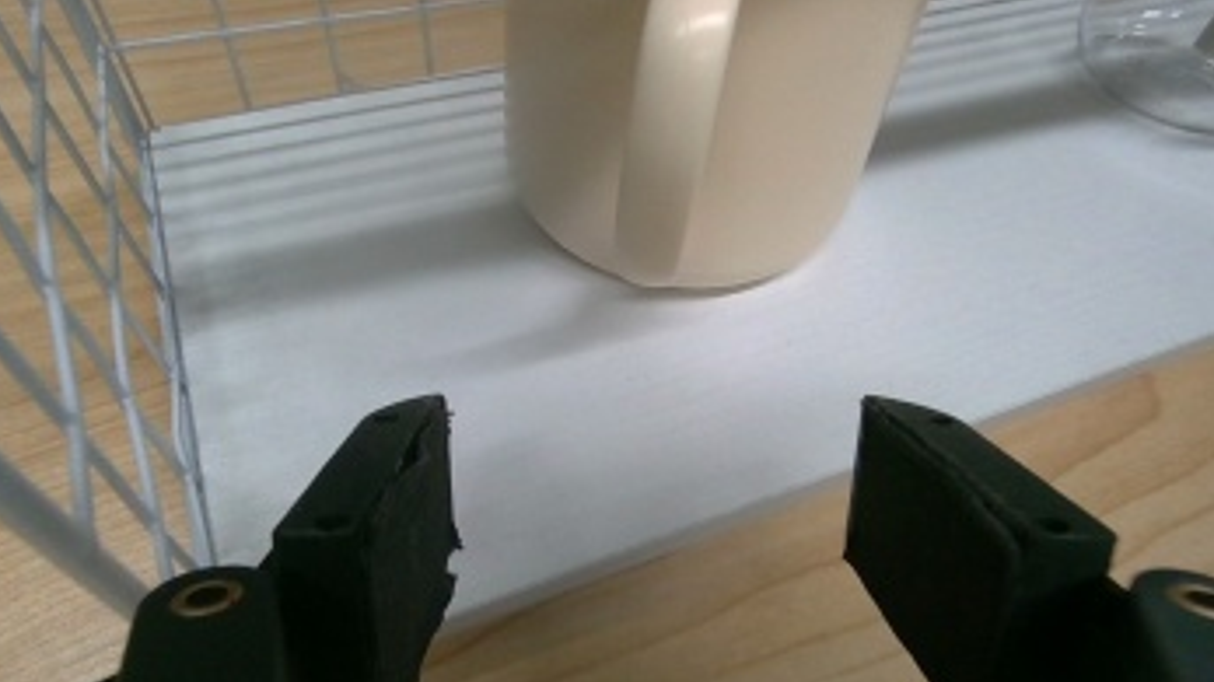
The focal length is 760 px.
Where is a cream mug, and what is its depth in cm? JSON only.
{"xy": [697, 96], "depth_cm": 10.1}
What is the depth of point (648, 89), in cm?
10.1
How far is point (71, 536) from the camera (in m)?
0.081
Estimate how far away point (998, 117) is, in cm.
22.4
